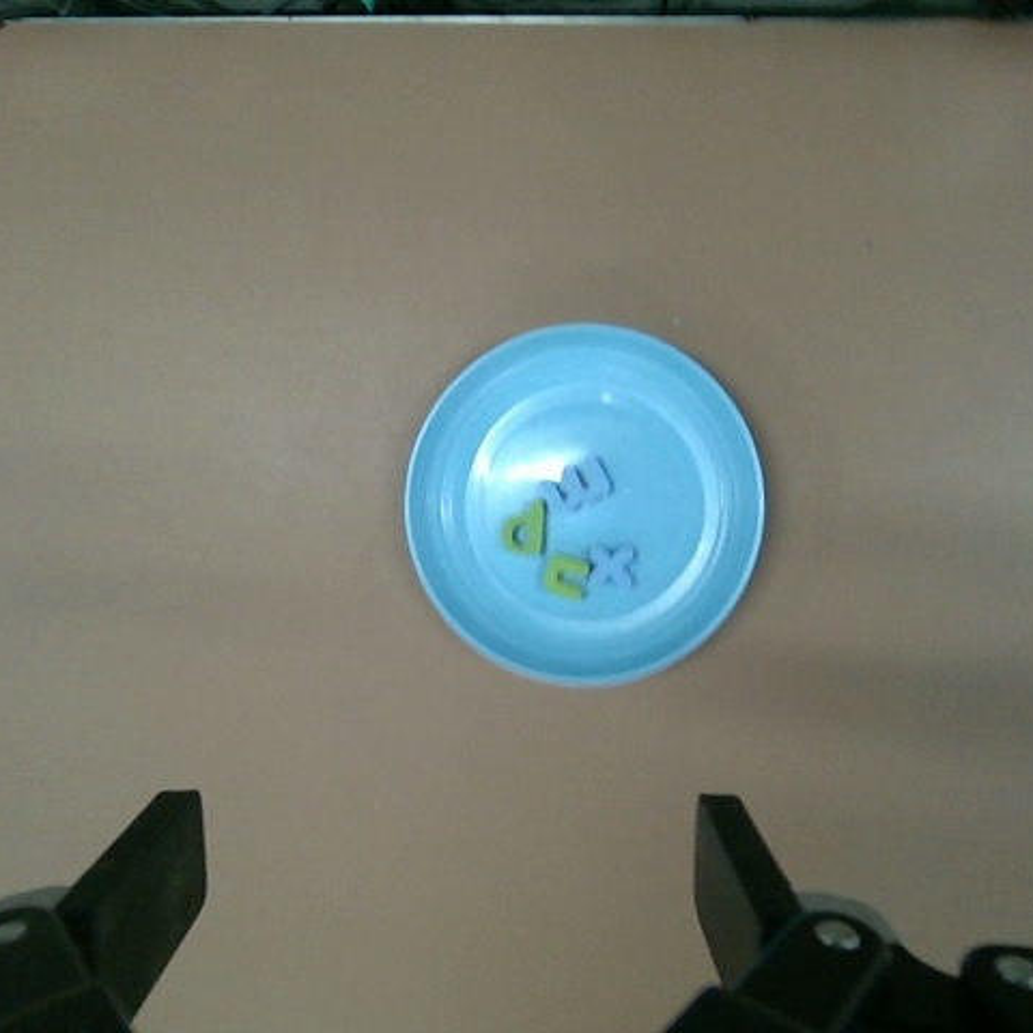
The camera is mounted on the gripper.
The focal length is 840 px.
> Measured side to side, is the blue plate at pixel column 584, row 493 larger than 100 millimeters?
yes
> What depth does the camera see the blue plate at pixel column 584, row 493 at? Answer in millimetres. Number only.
478
